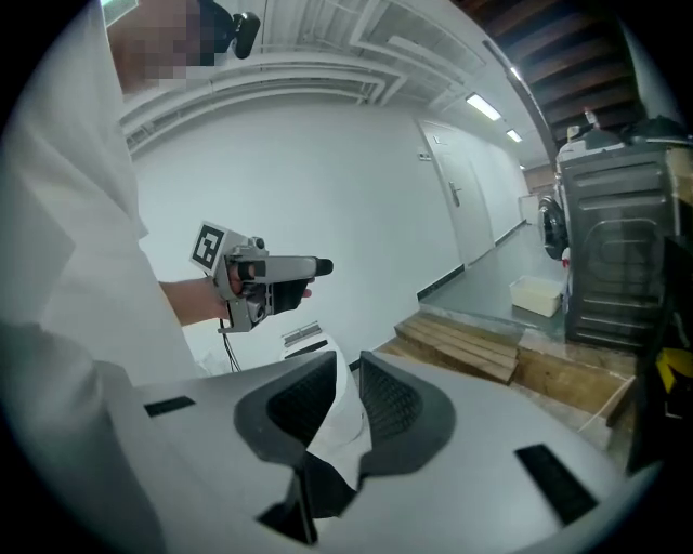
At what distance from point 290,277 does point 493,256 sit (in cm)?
276.2

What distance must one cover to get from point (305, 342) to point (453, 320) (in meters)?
1.20

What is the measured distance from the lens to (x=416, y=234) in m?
1.56

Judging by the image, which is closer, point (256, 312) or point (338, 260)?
point (256, 312)

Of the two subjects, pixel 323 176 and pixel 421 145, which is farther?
pixel 421 145

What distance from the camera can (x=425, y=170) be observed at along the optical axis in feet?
5.31

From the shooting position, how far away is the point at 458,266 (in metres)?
1.83

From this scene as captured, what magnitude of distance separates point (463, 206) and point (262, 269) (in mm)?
2583

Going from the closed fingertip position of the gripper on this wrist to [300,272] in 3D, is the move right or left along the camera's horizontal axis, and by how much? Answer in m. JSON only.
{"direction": "left", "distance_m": 0.042}

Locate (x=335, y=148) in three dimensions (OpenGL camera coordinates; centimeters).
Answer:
(-10.5, 111.7, -123.8)

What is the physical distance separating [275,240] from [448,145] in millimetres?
2695

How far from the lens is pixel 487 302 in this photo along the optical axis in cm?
110.5

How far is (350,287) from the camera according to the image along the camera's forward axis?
131.4cm

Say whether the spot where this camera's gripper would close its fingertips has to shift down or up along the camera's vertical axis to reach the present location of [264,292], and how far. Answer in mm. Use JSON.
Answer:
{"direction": "up", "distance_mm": 29}

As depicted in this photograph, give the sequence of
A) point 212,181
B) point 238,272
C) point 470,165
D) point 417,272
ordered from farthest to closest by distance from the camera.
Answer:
point 470,165 → point 417,272 → point 212,181 → point 238,272

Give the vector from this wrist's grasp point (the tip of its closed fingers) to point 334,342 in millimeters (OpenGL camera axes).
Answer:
(-79, -390, -930)

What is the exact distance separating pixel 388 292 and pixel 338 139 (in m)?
1.48

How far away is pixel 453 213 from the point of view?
1.79 metres

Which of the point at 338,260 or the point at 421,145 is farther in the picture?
the point at 421,145

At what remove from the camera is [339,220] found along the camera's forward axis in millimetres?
1270

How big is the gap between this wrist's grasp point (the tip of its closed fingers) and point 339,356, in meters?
0.91

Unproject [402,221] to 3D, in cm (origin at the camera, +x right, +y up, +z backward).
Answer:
(53.0, 52.1, -149.5)

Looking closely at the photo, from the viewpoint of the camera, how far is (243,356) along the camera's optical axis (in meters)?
1.02

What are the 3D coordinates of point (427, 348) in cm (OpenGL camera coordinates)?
(60.5, -55.7, -111.1)

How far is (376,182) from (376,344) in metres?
1.49

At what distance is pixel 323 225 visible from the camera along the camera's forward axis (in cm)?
122.4

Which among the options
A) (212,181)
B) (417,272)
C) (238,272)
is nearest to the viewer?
(238,272)
